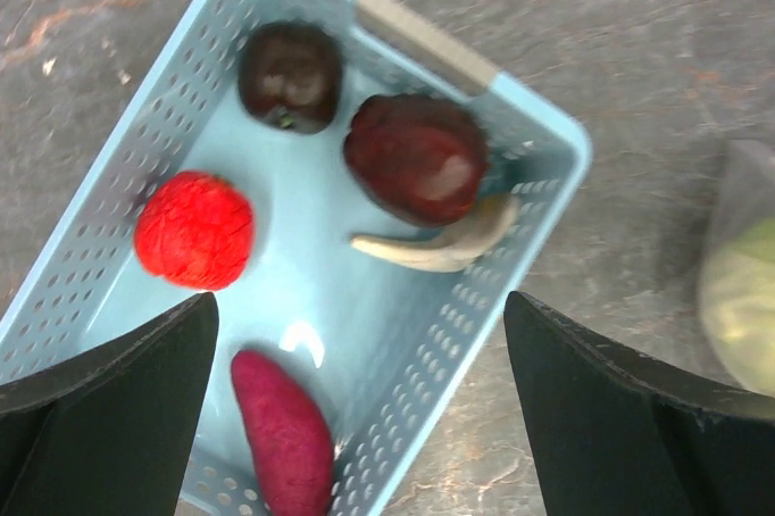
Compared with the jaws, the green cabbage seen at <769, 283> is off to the right.
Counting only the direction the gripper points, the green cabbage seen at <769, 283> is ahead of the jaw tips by 2.2 inches.
